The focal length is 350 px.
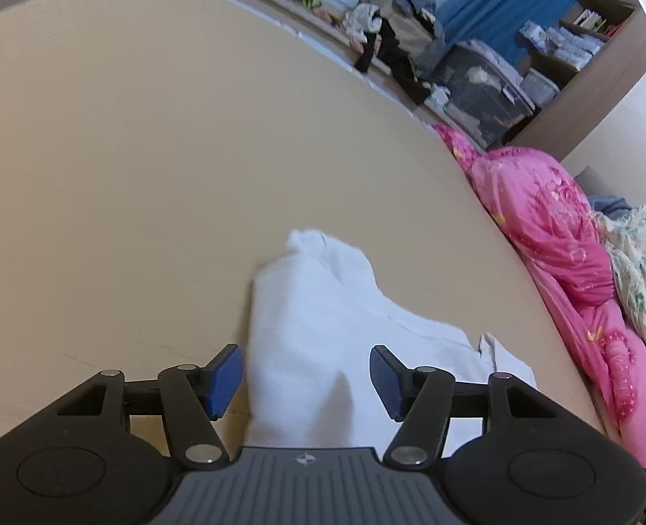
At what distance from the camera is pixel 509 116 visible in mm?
1833

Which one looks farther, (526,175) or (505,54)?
(505,54)

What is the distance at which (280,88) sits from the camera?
0.554 meters

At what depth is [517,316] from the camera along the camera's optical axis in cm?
60.0

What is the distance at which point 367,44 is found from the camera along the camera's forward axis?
156.4 centimetres

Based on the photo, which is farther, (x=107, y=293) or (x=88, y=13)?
(x=88, y=13)

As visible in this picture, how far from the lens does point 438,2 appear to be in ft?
6.191

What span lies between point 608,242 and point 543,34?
1.890m

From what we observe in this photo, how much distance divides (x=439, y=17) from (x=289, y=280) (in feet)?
8.377

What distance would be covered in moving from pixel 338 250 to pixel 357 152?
13.11 inches

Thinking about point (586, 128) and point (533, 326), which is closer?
point (533, 326)

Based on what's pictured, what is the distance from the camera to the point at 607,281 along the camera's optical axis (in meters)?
0.859

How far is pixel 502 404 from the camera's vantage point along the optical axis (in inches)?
3.00

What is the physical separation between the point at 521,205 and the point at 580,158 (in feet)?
4.816

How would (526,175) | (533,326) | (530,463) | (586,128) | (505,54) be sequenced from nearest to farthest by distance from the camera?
1. (530,463)
2. (533,326)
3. (526,175)
4. (586,128)
5. (505,54)

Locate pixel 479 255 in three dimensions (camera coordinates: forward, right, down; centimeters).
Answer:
(65.9, 31.7, -1.5)

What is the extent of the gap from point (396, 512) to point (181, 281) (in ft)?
0.636

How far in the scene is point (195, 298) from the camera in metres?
0.208

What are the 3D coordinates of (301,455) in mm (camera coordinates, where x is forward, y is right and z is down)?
(61, -4, 37)

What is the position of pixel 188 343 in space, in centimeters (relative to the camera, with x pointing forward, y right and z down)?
(18.6, -7.7, 4.7)

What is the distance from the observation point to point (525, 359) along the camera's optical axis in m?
0.501

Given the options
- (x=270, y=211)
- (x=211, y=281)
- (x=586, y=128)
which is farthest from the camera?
(x=586, y=128)

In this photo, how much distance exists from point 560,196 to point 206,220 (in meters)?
1.216
